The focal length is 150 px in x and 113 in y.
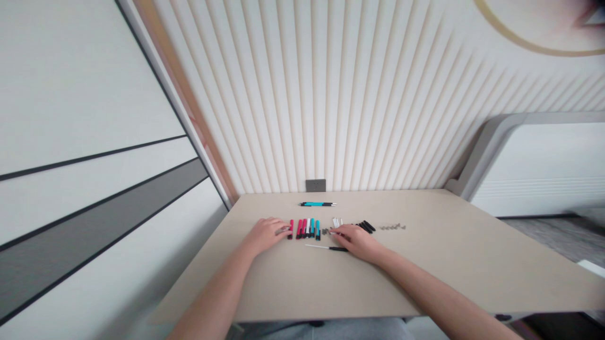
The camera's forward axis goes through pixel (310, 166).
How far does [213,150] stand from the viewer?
54.9cm

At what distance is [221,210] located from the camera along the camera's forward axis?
65.6cm

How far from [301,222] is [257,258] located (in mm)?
172

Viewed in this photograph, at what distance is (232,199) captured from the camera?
0.70 m

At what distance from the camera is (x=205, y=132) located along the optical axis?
0.51 metres

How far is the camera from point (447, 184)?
2.282ft

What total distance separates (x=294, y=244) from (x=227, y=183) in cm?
43.2

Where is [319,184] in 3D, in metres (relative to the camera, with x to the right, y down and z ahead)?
(0.040, 0.103, 0.664)

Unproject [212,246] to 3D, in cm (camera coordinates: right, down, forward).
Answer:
(-28.1, 30.4, 43.1)

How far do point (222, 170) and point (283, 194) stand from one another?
0.946 feet

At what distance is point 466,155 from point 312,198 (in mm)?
680

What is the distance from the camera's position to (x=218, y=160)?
57.8 centimetres

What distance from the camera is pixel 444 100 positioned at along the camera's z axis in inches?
18.71

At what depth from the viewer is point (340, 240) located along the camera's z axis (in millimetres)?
391

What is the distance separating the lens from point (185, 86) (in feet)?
1.36

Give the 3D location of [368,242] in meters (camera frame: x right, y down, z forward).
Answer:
(0.139, 0.239, 0.356)
